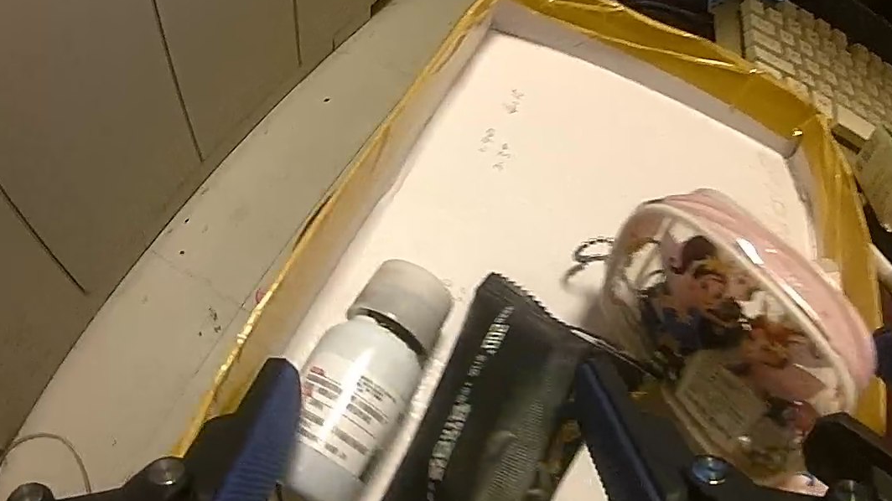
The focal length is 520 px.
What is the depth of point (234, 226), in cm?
102.3
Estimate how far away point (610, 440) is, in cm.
8.9
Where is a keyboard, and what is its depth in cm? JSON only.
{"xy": [810, 58], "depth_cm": 30.7}
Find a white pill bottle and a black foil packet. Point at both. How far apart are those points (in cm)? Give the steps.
White pill bottle: at (358, 379), depth ≈ 13.7 cm
Black foil packet: at (498, 436), depth ≈ 13.1 cm
Difference across the image ≈ 4.1 cm
Depth difference = 13.7 - 13.1 = 0.6 cm
Distance = √(difference across the image² + depth difference²) = √(4.1² + 0.6²) = 4.1 cm
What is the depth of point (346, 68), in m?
1.33
